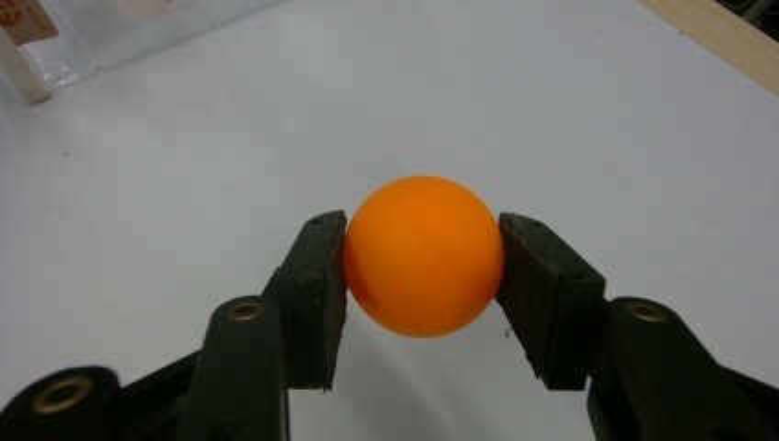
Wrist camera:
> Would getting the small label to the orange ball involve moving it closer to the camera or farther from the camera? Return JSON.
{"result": "closer"}
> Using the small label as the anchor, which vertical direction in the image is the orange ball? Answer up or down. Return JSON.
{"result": "down"}
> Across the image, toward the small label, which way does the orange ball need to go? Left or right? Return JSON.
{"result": "left"}
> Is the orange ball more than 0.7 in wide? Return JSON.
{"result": true}
